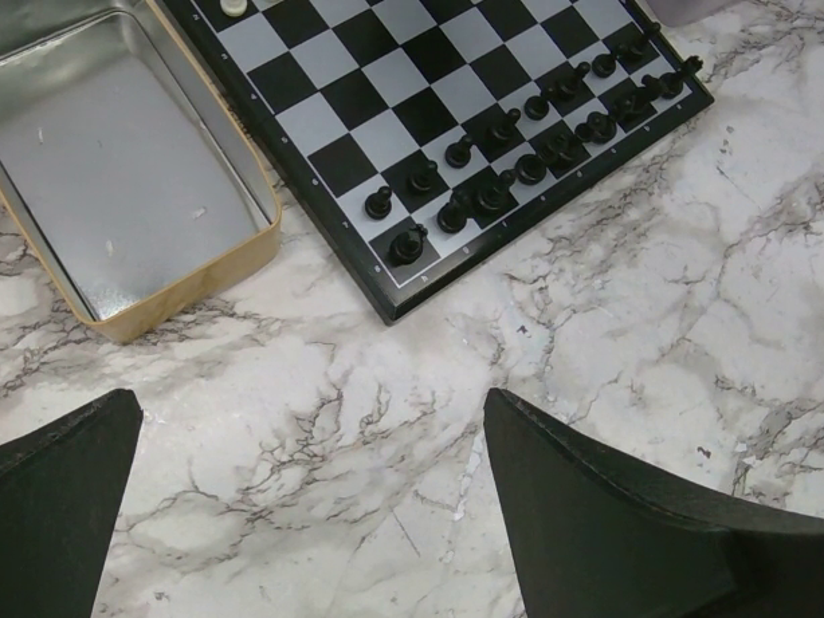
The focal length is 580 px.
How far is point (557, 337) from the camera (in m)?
0.362
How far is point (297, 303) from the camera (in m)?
0.344
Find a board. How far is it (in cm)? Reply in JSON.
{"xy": [358, 79], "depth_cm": 36.1}
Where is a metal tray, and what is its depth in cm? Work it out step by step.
Pixel: (109, 141)
Endpoints: (1, 192), (206, 78)
Apparent span = sqrt((206 - 1)^2 + (192 - 78)^2) = 235 px
True span: about 13.4 cm
Distance from the camera = focal length * true span / apparent span = 580 * 13.4 / 235 = 33.1 cm
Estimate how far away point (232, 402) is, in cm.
32.7
